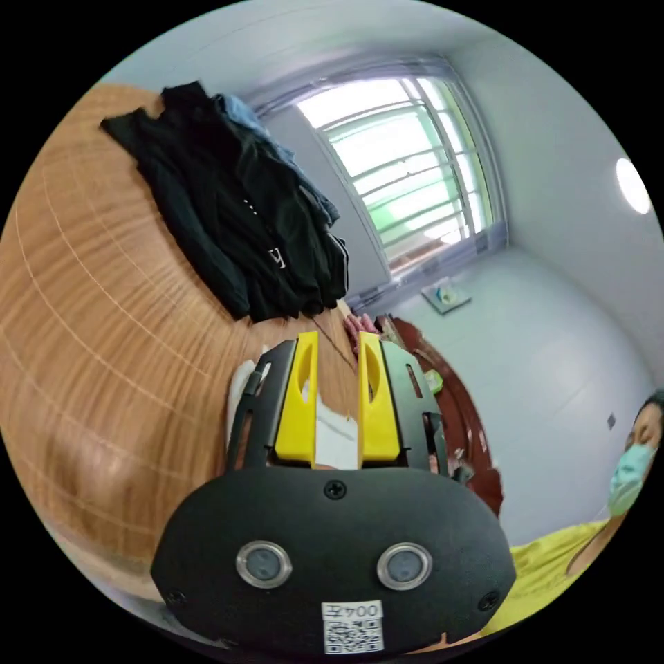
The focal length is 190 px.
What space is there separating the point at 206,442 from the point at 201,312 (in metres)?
0.267

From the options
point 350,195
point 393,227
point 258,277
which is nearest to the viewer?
point 258,277

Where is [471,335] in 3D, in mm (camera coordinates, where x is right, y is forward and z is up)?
(1885, 2279, 41)

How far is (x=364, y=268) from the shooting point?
2913 millimetres

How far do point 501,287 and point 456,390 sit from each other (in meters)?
1.969

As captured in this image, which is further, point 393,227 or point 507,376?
point 393,227

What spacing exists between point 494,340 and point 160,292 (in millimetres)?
3015

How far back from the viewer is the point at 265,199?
0.565 metres

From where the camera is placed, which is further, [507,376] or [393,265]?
[393,265]

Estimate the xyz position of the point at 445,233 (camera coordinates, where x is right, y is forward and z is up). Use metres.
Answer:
(2.078, 2.977, 1.938)

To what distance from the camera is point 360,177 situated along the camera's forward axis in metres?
2.288

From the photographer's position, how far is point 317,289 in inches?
34.61

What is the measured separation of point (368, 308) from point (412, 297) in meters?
0.831

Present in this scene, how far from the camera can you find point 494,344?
6.632 ft

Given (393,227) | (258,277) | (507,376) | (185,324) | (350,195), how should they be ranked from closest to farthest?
(185,324)
(258,277)
(507,376)
(350,195)
(393,227)

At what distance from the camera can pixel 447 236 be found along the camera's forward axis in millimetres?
2995

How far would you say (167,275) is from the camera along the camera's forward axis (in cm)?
30.6

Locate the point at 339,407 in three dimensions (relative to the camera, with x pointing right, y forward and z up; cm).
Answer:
(2.8, 84.1, -30.6)

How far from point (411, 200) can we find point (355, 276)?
1.634 m

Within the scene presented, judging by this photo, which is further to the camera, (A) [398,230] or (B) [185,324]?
(A) [398,230]

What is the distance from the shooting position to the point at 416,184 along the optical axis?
94.42 inches

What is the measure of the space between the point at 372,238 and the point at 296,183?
2.276 meters

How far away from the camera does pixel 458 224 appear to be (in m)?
2.829
